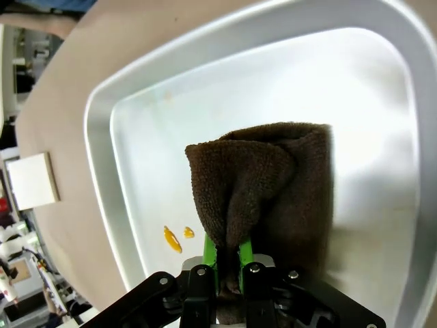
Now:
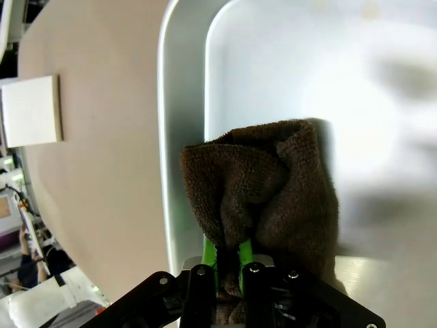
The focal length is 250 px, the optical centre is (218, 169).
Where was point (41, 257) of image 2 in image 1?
[65, 311]
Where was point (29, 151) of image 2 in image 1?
[37, 214]
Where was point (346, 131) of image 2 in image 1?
[174, 170]
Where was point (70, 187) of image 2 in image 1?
[71, 236]
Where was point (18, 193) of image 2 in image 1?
[35, 255]
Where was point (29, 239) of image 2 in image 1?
[52, 297]
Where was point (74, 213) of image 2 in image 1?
[77, 256]
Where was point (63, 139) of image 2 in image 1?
[59, 200]
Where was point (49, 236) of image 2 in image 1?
[70, 292]
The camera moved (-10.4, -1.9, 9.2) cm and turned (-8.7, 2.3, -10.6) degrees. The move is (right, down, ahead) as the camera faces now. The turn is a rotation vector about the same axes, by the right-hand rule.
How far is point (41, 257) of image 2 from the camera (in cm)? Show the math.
Same point in image 1: (65, 311)
Lens distortion: too large to triangulate
Depth ≈ 177.3 cm
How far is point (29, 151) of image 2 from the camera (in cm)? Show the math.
Same point in image 1: (37, 214)
Lens distortion: too large to triangulate
Depth ≈ 59.8 cm
